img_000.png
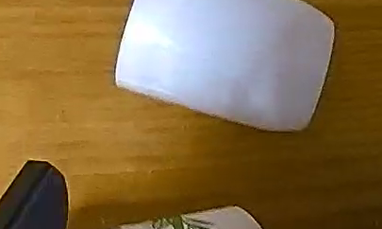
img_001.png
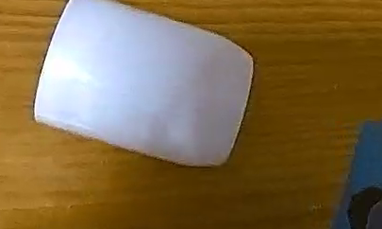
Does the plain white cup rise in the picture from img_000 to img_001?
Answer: No
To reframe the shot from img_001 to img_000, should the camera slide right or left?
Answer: Left
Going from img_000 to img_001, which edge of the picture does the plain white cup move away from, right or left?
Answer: Right
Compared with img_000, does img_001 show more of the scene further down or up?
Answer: Up
